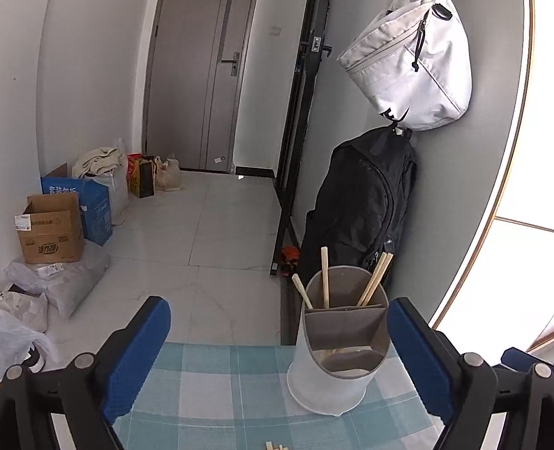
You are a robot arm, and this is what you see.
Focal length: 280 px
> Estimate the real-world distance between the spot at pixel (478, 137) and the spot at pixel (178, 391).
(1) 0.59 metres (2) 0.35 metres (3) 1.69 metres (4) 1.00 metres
1
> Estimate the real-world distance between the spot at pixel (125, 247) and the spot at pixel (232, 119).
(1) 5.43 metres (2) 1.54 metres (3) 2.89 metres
2
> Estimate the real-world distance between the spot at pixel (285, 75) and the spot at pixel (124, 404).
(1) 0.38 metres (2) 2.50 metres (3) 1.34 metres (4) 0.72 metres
2
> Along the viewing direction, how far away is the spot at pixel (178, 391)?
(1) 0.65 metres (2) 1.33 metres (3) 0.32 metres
3
